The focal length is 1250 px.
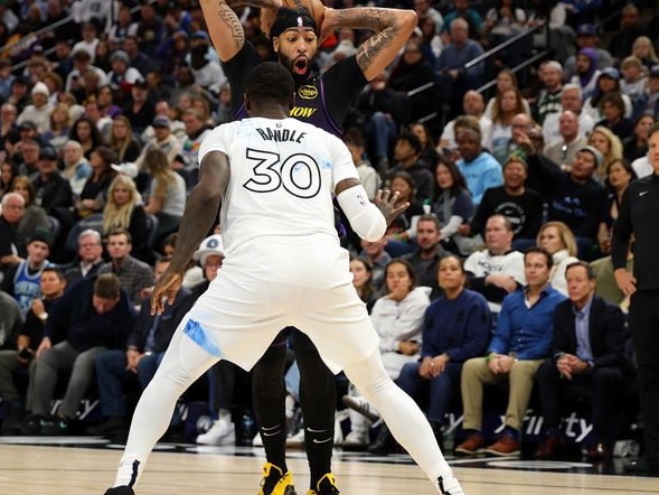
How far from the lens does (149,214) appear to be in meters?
12.3

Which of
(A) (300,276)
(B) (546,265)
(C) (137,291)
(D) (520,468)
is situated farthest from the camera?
(C) (137,291)

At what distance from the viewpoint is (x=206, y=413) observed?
9882mm

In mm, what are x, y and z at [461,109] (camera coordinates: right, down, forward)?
(1548, -1621, 14692)

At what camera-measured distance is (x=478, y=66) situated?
14716 mm

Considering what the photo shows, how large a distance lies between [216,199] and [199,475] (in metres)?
2.79

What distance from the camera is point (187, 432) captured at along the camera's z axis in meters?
9.89

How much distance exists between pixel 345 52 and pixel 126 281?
4.56 meters

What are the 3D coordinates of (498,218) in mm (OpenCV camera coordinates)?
(1343, -227, 9963)

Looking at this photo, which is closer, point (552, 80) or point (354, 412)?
point (354, 412)

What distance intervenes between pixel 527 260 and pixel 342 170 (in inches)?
189

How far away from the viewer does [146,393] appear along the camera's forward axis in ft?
14.0

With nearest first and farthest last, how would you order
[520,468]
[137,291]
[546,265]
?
[520,468] → [546,265] → [137,291]

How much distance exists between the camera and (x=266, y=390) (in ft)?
16.9

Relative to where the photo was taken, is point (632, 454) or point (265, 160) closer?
point (265, 160)

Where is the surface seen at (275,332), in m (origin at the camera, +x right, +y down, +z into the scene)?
(-0.19, 0.29, 4.31)

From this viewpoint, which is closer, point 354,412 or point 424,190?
point 354,412

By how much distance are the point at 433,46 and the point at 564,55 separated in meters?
1.65

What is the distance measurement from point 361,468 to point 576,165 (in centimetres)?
428

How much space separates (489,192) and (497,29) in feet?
16.1

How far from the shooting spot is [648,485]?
6.53m

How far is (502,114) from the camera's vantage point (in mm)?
12734

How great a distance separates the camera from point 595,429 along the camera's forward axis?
27.6ft
